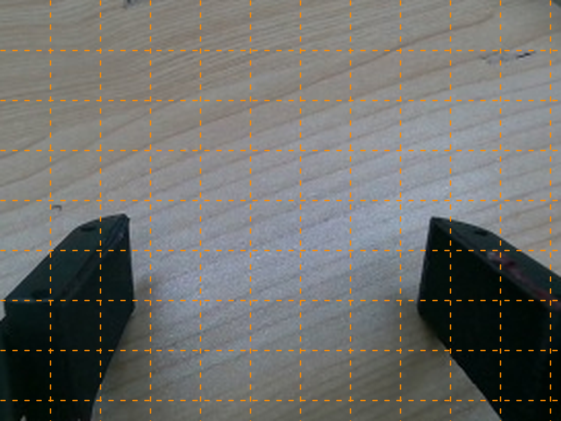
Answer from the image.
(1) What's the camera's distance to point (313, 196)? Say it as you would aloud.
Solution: twelve centimetres
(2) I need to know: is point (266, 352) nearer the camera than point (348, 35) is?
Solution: yes
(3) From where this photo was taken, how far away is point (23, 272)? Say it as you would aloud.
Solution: ten centimetres
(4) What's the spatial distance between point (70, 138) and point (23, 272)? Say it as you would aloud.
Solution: four centimetres
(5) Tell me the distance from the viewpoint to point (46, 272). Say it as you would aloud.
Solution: seven centimetres
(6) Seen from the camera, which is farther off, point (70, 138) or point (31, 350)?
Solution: point (70, 138)
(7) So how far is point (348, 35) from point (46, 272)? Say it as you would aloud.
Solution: thirteen centimetres
